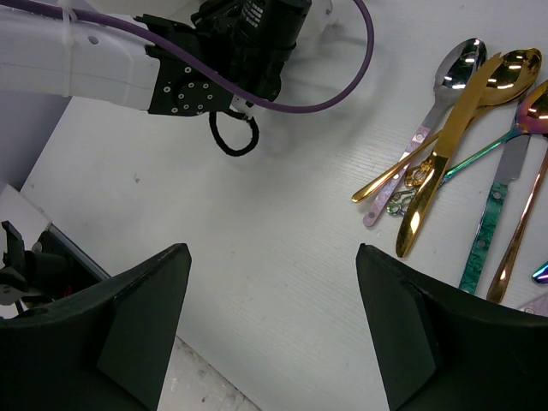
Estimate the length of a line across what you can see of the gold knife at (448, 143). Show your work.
True size ≈ 20.4 cm
Edges: (396, 251), (490, 59)
Apparent size = √((490 − 396)² + (251 − 59)²) = 214 px
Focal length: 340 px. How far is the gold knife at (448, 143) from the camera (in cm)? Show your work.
Distance from the camera = focal length × true size ÷ apparent size = 340 × 20.4 ÷ 214 = 32.4 cm
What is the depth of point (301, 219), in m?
0.378
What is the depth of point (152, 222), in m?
0.475
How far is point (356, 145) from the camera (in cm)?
37.3
